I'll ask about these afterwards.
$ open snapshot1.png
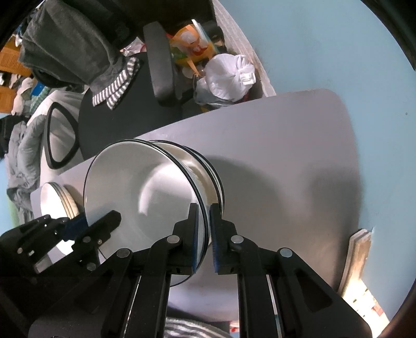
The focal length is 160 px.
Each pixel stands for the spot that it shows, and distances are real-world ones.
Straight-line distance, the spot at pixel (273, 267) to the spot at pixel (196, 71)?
68.6 centimeters
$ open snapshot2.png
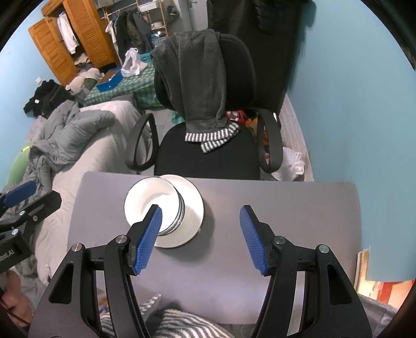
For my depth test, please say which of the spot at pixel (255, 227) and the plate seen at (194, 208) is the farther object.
the plate seen at (194, 208)
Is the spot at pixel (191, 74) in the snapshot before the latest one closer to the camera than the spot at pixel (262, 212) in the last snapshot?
no
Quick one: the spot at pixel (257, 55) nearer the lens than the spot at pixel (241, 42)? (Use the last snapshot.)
no
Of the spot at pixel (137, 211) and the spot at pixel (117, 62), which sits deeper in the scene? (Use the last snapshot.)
the spot at pixel (117, 62)
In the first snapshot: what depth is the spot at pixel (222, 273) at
6.6 centimeters
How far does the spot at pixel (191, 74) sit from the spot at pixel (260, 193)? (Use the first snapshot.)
68.9 centimeters
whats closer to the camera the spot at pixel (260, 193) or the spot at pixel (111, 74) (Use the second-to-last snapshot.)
the spot at pixel (260, 193)
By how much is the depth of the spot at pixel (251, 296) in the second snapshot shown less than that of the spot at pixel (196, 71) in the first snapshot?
30.8 centimeters
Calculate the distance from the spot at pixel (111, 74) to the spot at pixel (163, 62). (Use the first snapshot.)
34.2 centimeters
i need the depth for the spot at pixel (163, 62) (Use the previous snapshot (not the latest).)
25.9 centimeters
